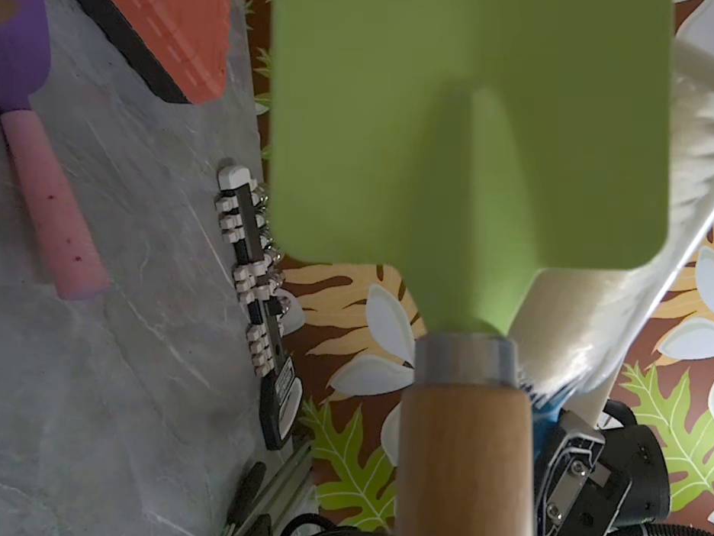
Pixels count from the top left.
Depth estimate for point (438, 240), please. It's 9.2 cm away.
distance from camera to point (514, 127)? About 9.2 cm from the camera.
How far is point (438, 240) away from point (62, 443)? Estimated: 33.4 cm.
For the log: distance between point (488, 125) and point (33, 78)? I get 35.1 cm.
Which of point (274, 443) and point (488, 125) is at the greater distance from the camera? Probably point (274, 443).
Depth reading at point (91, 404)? The camera is 37.6 cm from point (91, 404).
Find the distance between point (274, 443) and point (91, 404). Close to 31.0 cm.
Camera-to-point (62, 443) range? It's roughly 34.9 cm from the lens.
